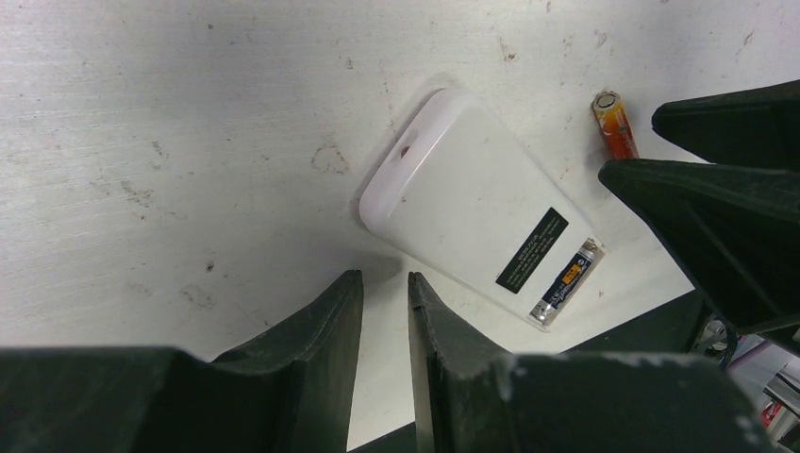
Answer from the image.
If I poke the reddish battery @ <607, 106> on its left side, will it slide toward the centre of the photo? no
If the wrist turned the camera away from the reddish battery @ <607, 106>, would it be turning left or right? left
